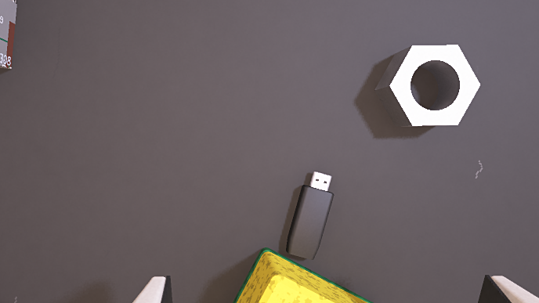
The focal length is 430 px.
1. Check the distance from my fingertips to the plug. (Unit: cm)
Approximately 4.9 centimeters.
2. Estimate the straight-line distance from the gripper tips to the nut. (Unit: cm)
Approximately 10.6 centimeters.
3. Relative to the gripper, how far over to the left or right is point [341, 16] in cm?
Right: 1.7 centimeters.
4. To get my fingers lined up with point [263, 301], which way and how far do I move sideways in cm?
Left: 1.9 centimeters.
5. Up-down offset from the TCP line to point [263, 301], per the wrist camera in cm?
Down: 1.3 centimeters.
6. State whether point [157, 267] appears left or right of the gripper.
Left.
